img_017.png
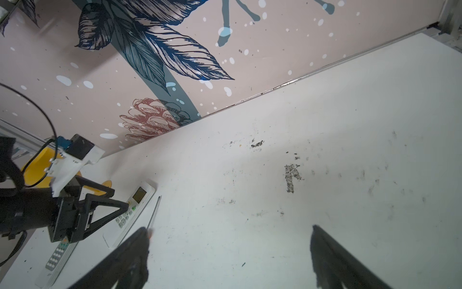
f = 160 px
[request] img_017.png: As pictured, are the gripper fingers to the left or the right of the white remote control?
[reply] Right
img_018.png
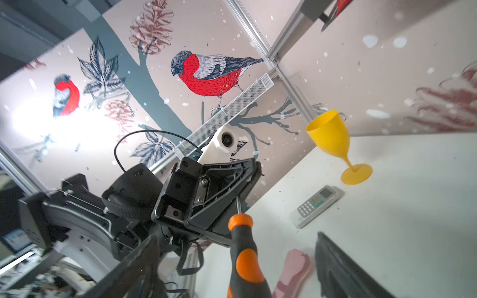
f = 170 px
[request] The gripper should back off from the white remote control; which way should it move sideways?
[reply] Left
